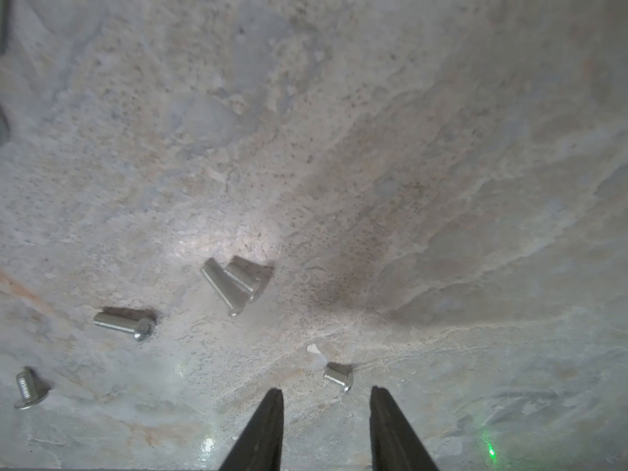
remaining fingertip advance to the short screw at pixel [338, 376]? 1.0 in more.
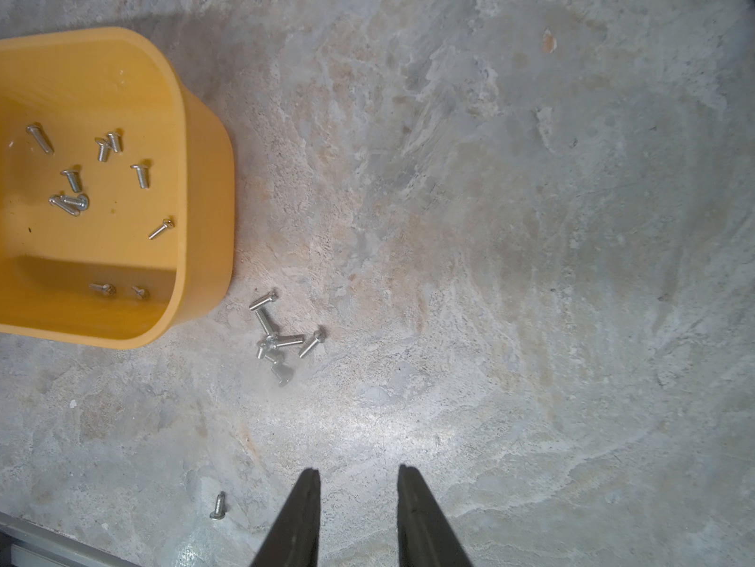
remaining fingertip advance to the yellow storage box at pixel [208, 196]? 5.4 in more.
